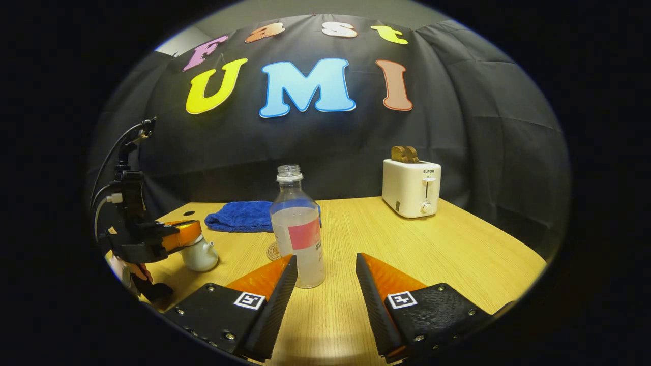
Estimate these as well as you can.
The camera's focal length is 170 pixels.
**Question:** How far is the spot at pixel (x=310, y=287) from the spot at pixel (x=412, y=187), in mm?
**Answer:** 329

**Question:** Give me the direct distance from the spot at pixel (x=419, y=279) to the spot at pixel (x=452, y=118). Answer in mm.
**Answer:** 741

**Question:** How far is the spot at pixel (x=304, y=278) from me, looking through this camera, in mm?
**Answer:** 187

